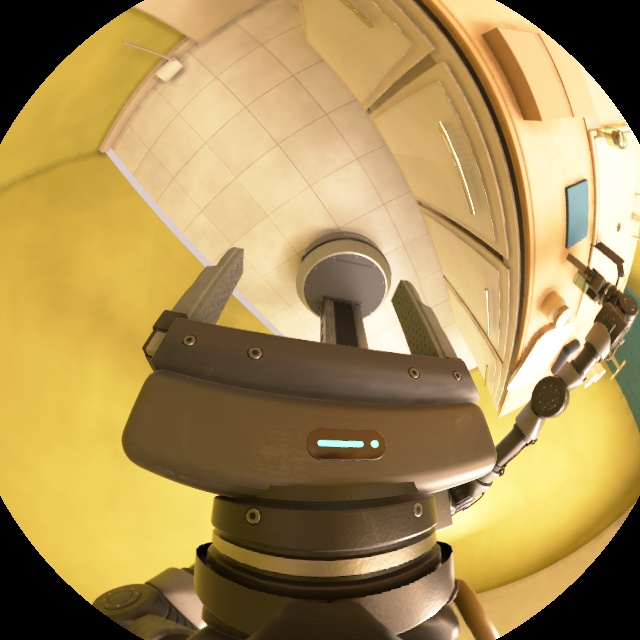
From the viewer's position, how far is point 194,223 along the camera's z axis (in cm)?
114.4

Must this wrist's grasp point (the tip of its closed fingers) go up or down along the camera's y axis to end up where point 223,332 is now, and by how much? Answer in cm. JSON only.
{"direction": "down", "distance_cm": 3.5}

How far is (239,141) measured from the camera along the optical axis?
2.768 ft

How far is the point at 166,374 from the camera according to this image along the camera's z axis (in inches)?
1.85

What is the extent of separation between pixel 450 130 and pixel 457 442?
2.060 ft

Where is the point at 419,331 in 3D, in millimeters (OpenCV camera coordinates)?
(57, 7, 117)

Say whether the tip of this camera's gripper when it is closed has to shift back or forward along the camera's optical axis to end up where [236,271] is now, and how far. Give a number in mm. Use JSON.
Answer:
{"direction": "back", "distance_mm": 22}

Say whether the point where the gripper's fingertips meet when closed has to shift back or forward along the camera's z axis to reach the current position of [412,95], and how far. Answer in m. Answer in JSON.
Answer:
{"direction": "forward", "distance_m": 0.179}

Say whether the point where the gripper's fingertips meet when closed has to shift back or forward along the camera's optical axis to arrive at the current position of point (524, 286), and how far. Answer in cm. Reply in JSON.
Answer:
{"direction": "forward", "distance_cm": 27.2}

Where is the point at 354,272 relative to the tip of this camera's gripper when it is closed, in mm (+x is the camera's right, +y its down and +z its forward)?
(177, -215, 966)

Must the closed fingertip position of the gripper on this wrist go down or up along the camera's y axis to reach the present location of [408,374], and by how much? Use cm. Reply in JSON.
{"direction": "down", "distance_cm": 4.9}

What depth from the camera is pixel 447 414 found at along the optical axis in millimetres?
55

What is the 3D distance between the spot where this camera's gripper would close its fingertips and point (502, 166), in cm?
48.2

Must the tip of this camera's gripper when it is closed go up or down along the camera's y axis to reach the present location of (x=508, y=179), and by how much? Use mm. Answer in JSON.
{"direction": "up", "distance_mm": 262}

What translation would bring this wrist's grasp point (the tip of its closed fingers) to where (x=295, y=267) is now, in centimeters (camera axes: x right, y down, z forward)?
(-15.9, -30.5, 122.9)

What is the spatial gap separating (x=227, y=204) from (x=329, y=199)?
0.592m

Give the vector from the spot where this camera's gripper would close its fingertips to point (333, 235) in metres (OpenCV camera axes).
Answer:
(0.071, -0.423, 0.974)

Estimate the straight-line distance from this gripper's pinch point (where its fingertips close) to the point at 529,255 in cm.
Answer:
52.7

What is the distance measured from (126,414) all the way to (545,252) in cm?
144.6

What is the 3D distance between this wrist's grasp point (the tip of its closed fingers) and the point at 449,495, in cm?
61.8
